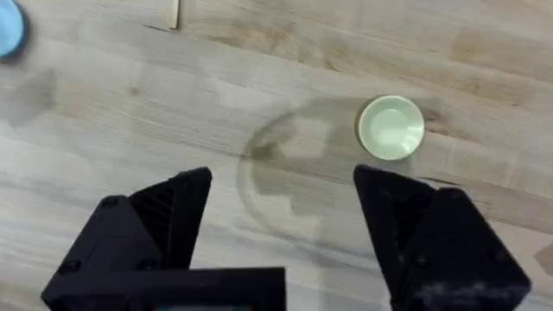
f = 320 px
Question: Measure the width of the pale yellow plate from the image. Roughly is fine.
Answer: About 81 mm.

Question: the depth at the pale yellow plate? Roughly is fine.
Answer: Roughly 390 mm from the viewpoint.

